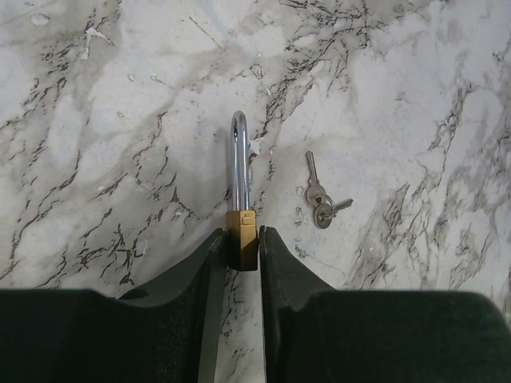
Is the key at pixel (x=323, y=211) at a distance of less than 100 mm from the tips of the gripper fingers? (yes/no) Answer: Yes.
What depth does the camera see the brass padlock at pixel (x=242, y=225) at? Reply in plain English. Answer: Approximately 141 mm.
